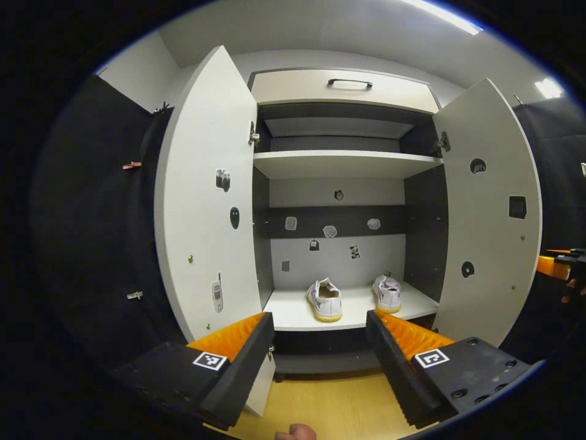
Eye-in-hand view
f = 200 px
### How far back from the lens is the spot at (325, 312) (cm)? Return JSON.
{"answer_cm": 41.9}

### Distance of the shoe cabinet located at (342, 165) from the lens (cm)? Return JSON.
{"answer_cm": 50.0}

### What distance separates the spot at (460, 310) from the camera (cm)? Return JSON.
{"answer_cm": 26.7}

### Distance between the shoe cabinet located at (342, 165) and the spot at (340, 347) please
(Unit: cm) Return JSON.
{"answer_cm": 63.2}

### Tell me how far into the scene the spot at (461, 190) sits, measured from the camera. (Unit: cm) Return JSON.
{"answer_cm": 30.9}

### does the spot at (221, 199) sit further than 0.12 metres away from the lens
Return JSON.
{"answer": true}

